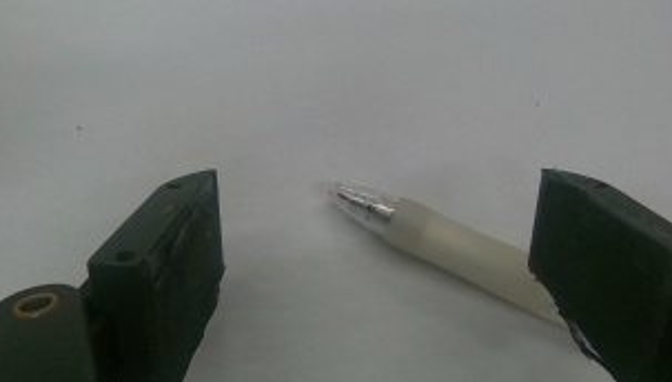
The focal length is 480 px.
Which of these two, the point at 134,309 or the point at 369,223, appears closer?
the point at 134,309

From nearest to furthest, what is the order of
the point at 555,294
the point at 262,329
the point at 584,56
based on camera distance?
1. the point at 555,294
2. the point at 262,329
3. the point at 584,56

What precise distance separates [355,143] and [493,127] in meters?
0.04

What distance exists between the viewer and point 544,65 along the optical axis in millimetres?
145

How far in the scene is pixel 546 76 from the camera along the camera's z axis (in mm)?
143

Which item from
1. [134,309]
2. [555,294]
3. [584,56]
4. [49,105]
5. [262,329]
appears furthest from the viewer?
[584,56]

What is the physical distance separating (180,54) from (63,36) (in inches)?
1.36

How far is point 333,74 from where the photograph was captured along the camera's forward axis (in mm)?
138

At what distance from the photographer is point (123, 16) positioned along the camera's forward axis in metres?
0.14

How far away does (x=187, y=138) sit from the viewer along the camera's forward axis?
125mm

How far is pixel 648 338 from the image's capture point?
0.07 m

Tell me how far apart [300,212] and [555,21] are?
0.10 meters

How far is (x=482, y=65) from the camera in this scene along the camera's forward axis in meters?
0.14

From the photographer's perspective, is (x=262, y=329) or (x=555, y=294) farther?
(x=262, y=329)

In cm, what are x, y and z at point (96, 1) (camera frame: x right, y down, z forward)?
(-7.2, -5.7, 14.4)

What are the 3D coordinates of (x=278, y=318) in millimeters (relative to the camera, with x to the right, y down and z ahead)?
(-13, 28, 107)

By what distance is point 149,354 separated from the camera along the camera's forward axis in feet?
0.21

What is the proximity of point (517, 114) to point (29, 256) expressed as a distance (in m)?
0.13

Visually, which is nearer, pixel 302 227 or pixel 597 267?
pixel 597 267

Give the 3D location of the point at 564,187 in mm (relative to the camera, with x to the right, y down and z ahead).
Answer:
(39, -1, 83)

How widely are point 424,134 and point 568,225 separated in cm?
5.6

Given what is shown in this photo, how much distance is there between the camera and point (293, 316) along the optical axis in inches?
4.23

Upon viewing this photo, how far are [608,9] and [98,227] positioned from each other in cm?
16.5
